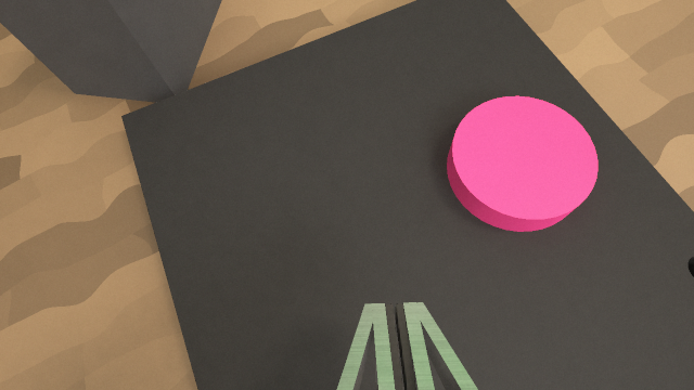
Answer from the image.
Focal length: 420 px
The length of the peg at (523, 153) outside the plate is 13 millimeters.
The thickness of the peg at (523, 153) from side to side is 53 millimeters.
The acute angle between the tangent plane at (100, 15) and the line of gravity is 0°.
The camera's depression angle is 66°.
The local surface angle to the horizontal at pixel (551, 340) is 0°.
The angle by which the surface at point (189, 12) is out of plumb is 0°.
